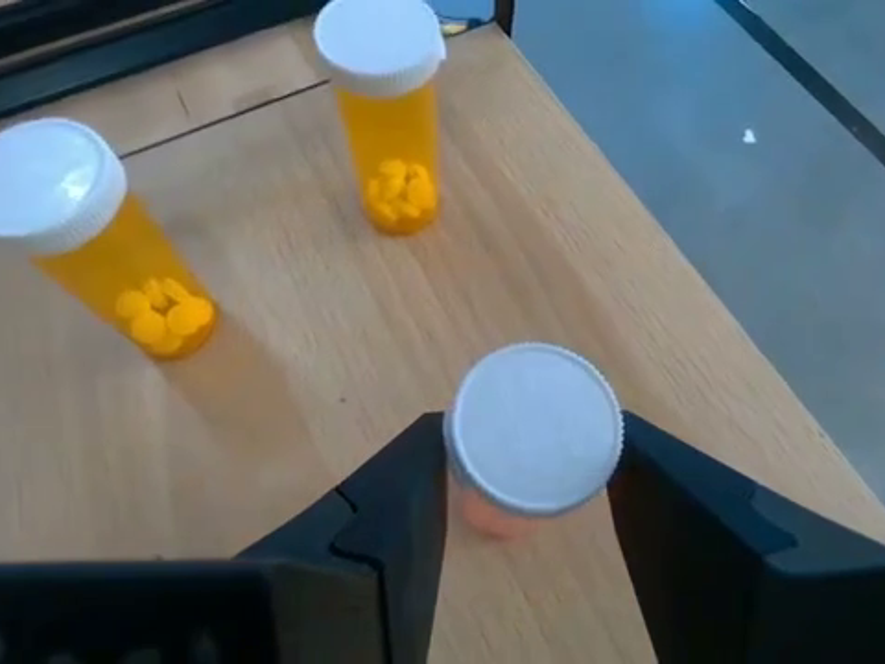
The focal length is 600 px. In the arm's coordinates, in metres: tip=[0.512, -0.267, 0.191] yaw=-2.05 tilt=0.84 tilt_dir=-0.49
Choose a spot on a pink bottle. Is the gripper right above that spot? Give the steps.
Pink bottle: at (533, 415)
Going straight down, the gripper lands at: (536, 434)
Error right in the image ~ -0.003 m
Error up in the image ~ -0.004 m
Image right, in the arm's axes = (cos(yaw), sin(yaw)) = (cos(-2.05), sin(-2.05)) = (-0.461, -0.887)
Image up, in the arm's axes = (-sin(yaw), cos(yaw)) = (0.887, -0.461)
Move = error right * image right + error up * image up = -0.003 * (-0.461, -0.887) + (-0.004) * (0.887, -0.461) = (-0.002, 0.005) m
Goal = tip + move = (0.512, -0.267) + (-0.002, 0.005) = (0.510, -0.262) m
Length of the move = sqrt((-0.002)**2 + 0.005**2) = 0.005 m
Lined up (within 0.02 m)? 0.005 < 0.02, so yes
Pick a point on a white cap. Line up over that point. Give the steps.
White cap: at (43, 176)
Going straight down, the gripper lands at: (536, 434)
Error right in the image ~ -0.089 m
Error up in the image ~ 0.038 m
Image right, in the arm's axes = (cos(yaw), sin(yaw)) = (cos(-2.05), sin(-2.05)) = (-0.461, -0.887)
Image up, in the arm's axes = (-sin(yaw), cos(yaw)) = (0.887, -0.461)
Move = error right * image right + error up * image up = -0.089 * (-0.461, -0.887) + 0.038 * (0.887, -0.461) = (0.075, 0.061) m
Goal = tip + move = (0.512, -0.267) + (0.075, 0.061) = (0.587, -0.206) m
Length of the move = sqrt(0.075**2 + 0.061**2) = 0.097 m
Lined up before moving (within 0.02 m)? 0.097 >= 0.02, so no
